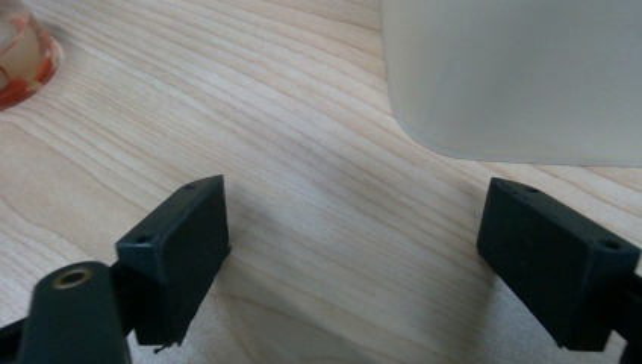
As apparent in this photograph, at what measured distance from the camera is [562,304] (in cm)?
6.4

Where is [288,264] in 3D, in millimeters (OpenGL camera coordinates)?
(-10, -25, -100)

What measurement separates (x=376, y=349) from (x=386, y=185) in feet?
0.165

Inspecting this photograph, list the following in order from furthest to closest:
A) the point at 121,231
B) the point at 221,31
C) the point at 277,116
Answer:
1. the point at 221,31
2. the point at 277,116
3. the point at 121,231

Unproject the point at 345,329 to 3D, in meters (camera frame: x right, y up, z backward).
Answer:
(0.007, -0.041, -0.091)

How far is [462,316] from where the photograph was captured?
9.3 cm

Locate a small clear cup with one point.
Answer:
(21, 61)

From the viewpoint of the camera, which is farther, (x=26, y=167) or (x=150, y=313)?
(x=26, y=167)

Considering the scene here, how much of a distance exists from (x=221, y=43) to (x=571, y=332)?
0.503ft

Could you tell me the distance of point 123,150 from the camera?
0.119 metres

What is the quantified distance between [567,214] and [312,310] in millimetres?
67

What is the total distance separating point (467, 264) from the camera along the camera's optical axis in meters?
0.099

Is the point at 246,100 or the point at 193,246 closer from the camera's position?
the point at 193,246

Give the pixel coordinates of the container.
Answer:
[523, 69]

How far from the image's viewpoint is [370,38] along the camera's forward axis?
14.6cm

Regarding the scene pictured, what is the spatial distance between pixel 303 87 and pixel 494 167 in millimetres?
78

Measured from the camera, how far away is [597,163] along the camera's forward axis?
113 millimetres

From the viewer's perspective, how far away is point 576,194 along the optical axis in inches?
4.33

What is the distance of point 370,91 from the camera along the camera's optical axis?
0.132 meters
